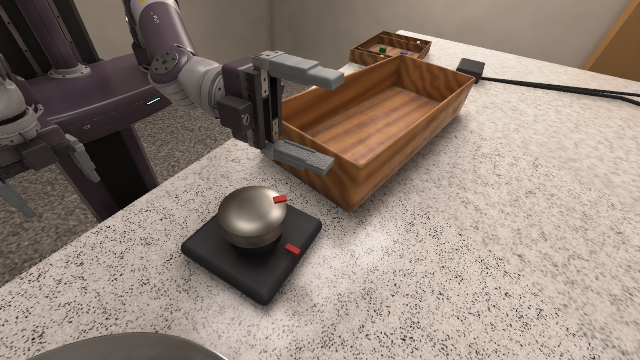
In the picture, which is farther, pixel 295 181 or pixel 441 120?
pixel 441 120

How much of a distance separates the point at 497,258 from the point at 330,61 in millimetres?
3247

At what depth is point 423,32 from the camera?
264.8 cm

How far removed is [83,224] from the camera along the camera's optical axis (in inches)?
56.14

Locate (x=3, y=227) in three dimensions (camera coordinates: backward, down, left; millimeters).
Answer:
(-1372, 244, 1625)

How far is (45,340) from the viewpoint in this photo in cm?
32.7

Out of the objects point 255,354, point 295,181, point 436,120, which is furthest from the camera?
point 436,120

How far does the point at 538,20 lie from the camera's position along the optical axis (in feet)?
7.244

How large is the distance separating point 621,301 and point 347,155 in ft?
1.760

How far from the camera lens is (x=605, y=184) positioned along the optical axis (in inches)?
26.15

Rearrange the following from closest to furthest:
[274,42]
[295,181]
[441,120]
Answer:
1. [295,181]
2. [441,120]
3. [274,42]

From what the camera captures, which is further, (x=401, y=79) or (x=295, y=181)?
(x=401, y=79)

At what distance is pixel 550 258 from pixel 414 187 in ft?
0.873

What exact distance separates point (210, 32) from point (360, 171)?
292.6 centimetres

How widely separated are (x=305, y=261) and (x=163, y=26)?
1.327 feet

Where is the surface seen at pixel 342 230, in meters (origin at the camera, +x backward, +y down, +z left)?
(-0.489, 0.092, -0.041)

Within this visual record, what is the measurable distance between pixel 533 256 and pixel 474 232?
0.102 m

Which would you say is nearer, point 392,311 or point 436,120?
point 392,311

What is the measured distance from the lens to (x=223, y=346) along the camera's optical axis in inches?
13.33

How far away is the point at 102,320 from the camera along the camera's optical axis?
1.143 ft

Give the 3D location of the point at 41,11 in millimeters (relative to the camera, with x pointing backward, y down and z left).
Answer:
(-601, -379, 627)

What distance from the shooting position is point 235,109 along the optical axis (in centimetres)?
28.7

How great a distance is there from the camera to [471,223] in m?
0.529
